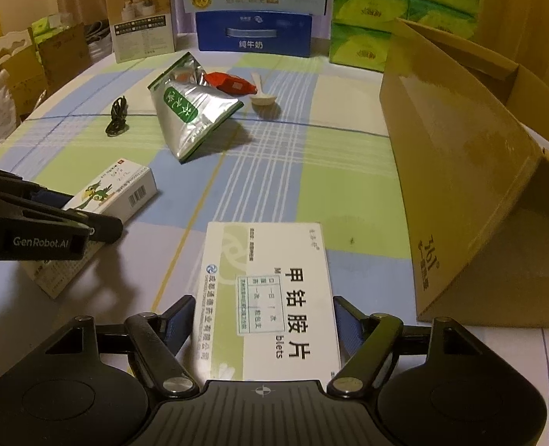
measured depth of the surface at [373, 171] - 26.7 centimeters.
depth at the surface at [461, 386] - 4.9 centimeters.
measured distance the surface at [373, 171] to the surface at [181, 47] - 53.2 centimeters.
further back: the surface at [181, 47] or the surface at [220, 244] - The surface at [181, 47].
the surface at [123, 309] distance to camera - 16.3 centimeters.
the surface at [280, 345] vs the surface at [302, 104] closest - The surface at [280, 345].
